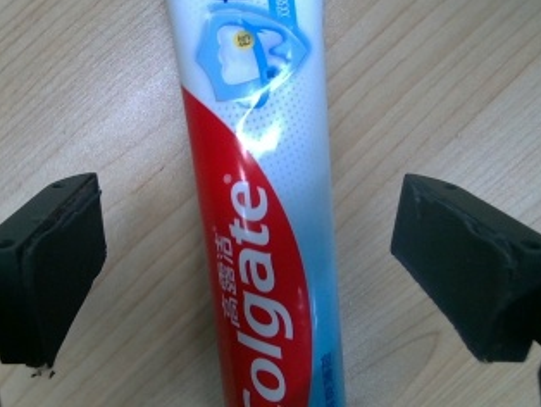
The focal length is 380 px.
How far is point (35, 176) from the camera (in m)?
0.127
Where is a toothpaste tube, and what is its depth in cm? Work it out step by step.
Location: (248, 33)
Edges: (200, 203), (329, 195)
Size in the image = sqrt((329 - 200)^2 + (203 - 195)^2) = 129 px
Real size ≈ 3.7 cm
Depth = focal length * real size / size in the image = 380 * 3.7 / 129 = 10.9 cm
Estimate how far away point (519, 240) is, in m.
0.067
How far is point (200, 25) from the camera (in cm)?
10.3
